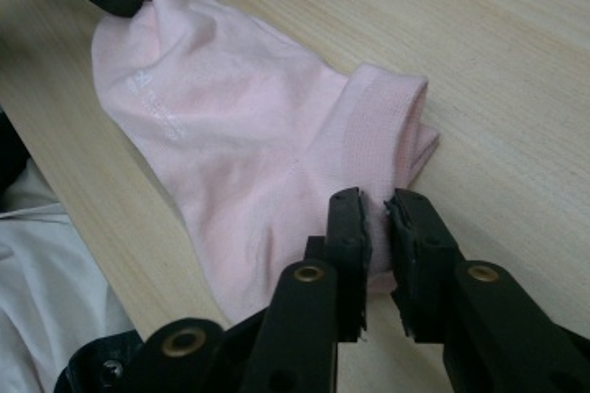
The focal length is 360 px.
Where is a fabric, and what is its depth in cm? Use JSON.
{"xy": [259, 131], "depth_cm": 12.5}
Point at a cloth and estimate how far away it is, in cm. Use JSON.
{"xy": [59, 307], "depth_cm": 18.8}
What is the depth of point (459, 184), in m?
0.124
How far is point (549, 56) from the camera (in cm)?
12.9
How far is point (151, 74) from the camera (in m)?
0.139
